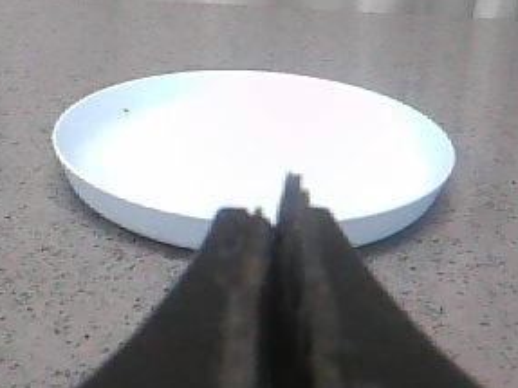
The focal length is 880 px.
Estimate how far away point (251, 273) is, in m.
0.10
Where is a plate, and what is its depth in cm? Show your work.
Location: (161, 152)
Edge pixels: (62, 162), (454, 154)
Size in pixels = √((454 − 62)² + (162 − 154)²) = 392 px
True size ≈ 17.6 cm
Distance from the camera = focal length × true size / size in pixels = 880 × 17.6 / 392 = 39.5 cm
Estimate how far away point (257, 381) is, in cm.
7.8
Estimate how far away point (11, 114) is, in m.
0.47
